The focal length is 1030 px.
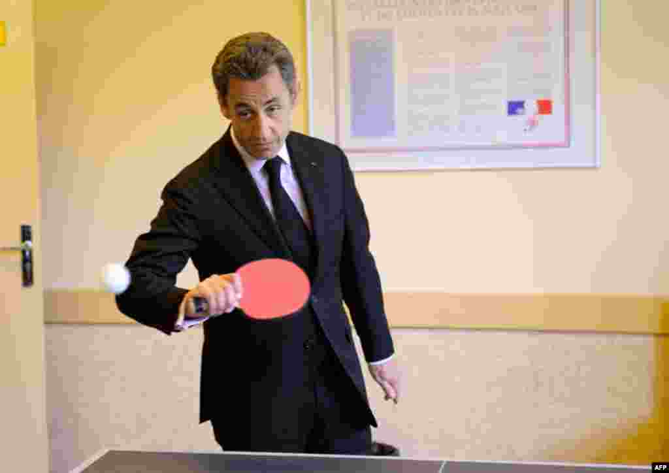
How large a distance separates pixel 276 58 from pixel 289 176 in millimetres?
300

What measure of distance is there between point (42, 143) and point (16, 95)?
0.38 metres

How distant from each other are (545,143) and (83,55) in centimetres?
182

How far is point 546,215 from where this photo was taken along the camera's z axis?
3729 millimetres

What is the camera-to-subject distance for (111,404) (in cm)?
416

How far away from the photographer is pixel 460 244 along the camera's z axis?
381 cm

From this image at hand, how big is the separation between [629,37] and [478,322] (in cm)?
114

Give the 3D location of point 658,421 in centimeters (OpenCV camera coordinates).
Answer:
(116, 66, 369)

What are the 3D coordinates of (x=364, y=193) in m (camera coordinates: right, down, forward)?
(0.11, -0.16, 3.87)

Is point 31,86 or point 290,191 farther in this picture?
point 31,86

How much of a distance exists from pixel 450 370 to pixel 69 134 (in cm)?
176

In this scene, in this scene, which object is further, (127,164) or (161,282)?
(127,164)

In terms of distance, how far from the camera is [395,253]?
387 centimetres

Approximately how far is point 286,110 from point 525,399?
6.20 ft

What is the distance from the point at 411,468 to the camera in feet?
6.80

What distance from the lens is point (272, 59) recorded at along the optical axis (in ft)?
7.54

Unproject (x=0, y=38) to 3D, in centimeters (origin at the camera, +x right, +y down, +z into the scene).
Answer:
(-124, -73, 384)

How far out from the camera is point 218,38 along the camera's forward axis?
13.0 ft

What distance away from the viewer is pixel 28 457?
3916 mm

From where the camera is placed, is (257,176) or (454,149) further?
(454,149)

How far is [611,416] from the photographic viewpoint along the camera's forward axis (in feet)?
12.2
